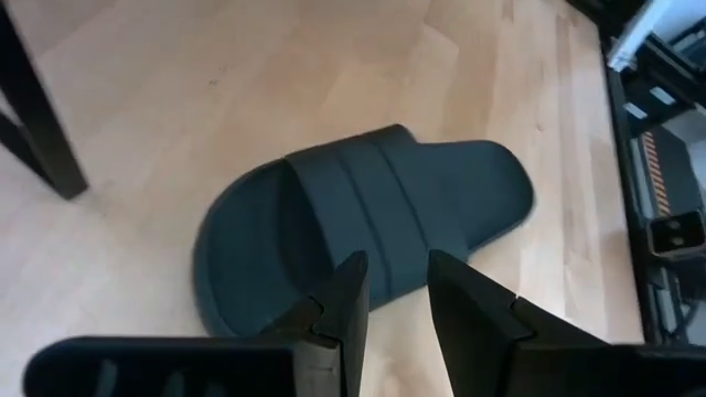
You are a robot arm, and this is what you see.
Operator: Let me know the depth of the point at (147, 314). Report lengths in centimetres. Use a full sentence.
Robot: The estimated depth of the point at (147, 314) from the camera is 16.0 centimetres.
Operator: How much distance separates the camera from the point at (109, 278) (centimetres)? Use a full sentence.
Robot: Looking through the camera, the point at (109, 278) is about 15.9 centimetres away.
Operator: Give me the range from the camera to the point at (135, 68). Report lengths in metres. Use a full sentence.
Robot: From where the picture was taken, the point at (135, 68) is about 0.206 metres away.
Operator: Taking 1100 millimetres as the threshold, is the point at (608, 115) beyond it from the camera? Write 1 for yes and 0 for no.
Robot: 0
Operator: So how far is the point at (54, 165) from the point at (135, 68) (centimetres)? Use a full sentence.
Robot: The Euclidean distance from the point at (54, 165) to the point at (135, 68) measures 8.9 centimetres.
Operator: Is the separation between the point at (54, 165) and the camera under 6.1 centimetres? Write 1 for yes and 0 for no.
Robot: 0
